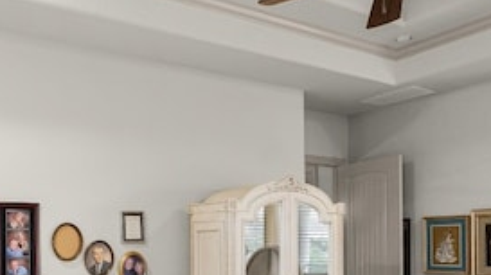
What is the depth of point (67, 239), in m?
3.73
